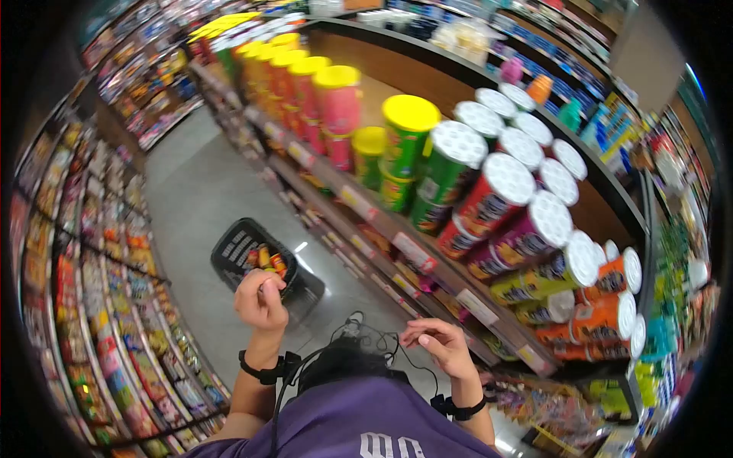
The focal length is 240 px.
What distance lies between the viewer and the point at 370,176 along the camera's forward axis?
432 millimetres

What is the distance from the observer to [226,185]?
2175 millimetres

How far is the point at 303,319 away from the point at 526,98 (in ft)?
5.253

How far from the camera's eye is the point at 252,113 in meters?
0.637

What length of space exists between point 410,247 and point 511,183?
255 mm

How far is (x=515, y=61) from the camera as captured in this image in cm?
53.1

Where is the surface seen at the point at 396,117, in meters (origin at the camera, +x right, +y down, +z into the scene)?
(0.034, -0.136, 0.268)

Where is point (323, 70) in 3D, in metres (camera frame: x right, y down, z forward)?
(-0.075, -0.259, 0.321)

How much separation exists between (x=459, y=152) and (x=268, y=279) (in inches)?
10.86

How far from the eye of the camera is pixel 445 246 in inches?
15.91

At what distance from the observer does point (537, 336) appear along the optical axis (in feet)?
1.144

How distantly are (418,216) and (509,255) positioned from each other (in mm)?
188

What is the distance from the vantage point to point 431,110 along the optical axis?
27.4 centimetres

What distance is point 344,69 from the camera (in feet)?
1.056

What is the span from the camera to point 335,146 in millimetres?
446

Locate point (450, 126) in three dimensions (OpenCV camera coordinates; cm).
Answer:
(10.5, -12.9, 27.0)
